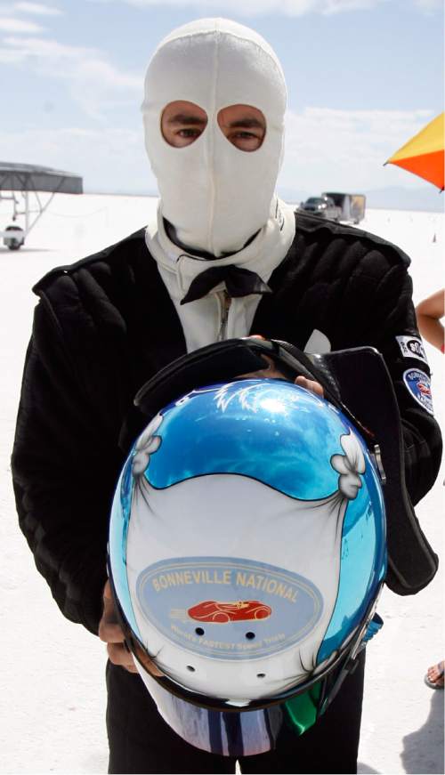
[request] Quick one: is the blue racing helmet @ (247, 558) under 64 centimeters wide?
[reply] Yes
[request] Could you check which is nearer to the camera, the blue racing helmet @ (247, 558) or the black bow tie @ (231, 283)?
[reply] The blue racing helmet
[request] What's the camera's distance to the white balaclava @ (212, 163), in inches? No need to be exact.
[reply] 52 inches
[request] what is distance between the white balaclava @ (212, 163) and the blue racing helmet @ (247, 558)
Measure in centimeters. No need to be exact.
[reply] 47 centimeters
